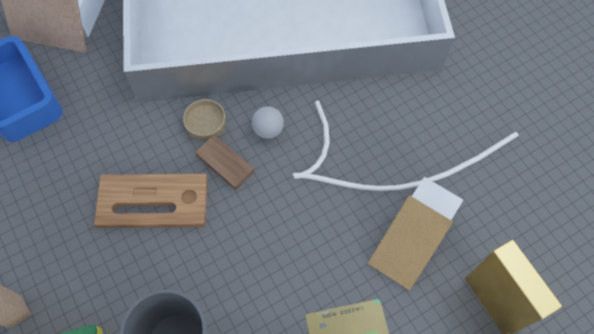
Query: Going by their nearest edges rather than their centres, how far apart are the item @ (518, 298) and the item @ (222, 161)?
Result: Around 27.8 centimetres
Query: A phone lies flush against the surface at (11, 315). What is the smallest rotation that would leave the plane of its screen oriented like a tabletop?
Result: Around 90 degrees
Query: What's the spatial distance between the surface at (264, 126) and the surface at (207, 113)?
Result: Around 8.9 centimetres
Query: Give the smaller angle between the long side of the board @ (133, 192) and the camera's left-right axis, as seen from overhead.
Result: Around 1 degree
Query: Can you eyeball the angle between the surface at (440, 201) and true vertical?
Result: Around 90 degrees
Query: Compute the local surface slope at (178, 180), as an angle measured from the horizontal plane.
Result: Around 0 degrees
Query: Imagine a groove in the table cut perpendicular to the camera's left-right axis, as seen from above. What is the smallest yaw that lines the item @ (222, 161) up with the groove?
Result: Around 49 degrees
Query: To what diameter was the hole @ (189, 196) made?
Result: Around 1.9 centimetres
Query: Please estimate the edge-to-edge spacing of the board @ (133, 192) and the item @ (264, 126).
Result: Around 7.9 centimetres
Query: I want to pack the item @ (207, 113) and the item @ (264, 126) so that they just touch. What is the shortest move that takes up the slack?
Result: Around 3.5 centimetres
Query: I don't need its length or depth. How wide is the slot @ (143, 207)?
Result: Around 1.4 centimetres
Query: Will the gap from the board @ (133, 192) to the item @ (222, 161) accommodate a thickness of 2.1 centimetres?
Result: Nope
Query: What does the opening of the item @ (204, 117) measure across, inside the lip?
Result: Around 4.9 centimetres
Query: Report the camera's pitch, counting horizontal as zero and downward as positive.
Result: Around 66 degrees
